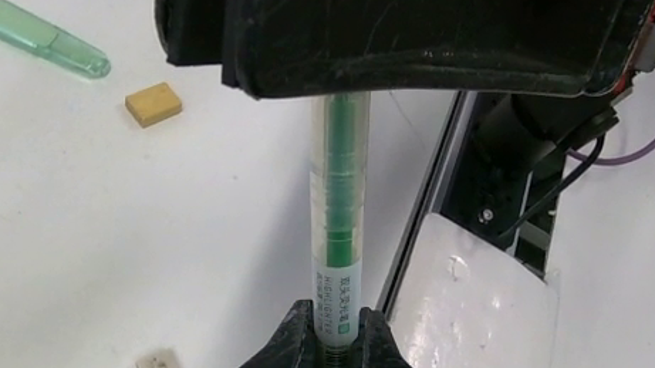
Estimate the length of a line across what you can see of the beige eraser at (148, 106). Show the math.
Actual span ≈ 3.4 cm
Endpoints: (133, 113), (176, 95)
Span in pixels = √((176 − 133)² + (113 − 95)²) = 47 px
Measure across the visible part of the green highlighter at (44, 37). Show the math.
Actual span ≈ 2.5 cm
Endpoints: (36, 56), (51, 24)
Span in pixels = √((51 − 36)² + (56 − 24)²) = 35 px
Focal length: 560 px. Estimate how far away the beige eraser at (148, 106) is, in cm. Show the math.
Depth = focal length × actual span / span in pixels = 560 × 3.4 / 47 = 40.5 cm
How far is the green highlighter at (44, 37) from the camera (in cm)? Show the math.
Depth = focal length × actual span / span in pixels = 560 × 2.5 / 35 = 40.0 cm
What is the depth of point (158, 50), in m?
0.428
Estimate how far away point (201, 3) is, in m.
0.076
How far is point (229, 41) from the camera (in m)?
0.070
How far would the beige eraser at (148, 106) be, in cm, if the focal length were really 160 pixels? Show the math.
Depth = focal length × actual span / span in pixels = 160 × 3.4 / 47 = 11.6 cm
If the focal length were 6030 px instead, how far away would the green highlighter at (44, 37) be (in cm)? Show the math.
Depth = focal length × actual span / span in pixels = 6030 × 2.5 / 35 = 430.7 cm
